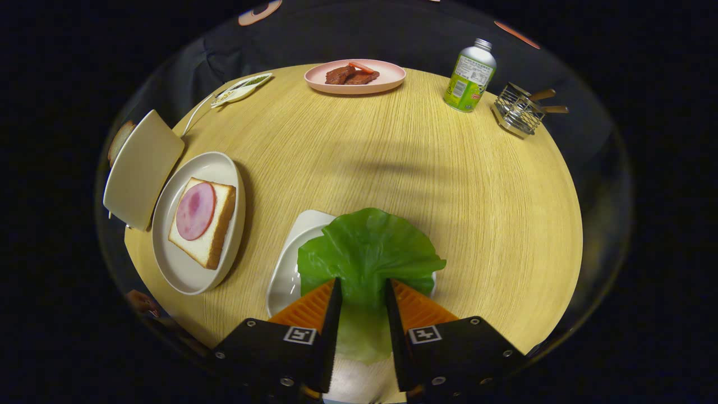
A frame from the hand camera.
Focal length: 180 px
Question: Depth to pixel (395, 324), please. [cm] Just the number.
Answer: 8.1

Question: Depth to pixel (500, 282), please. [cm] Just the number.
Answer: 14.4

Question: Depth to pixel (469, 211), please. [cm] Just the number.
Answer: 17.4

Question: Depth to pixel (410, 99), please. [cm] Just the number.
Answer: 24.7

